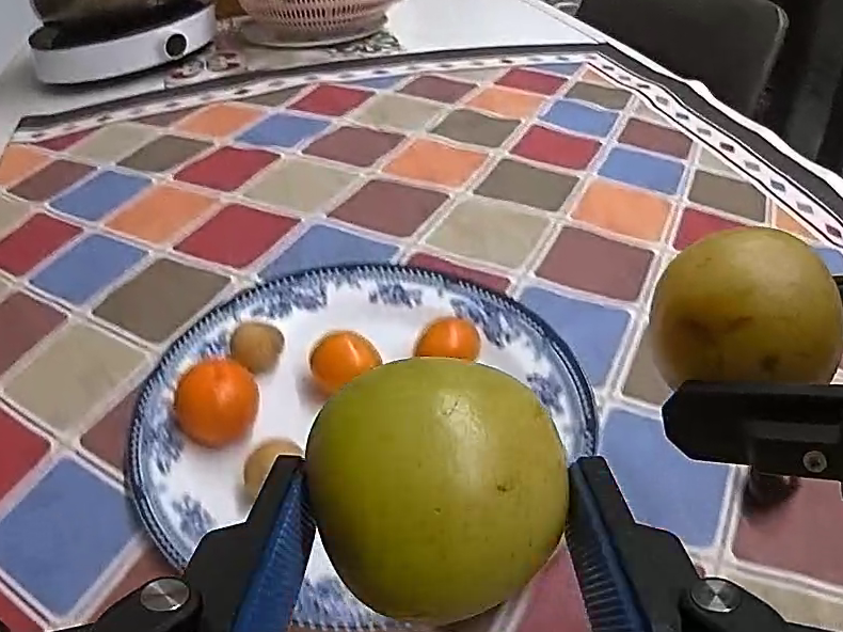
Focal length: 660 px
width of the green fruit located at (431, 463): 4 cm
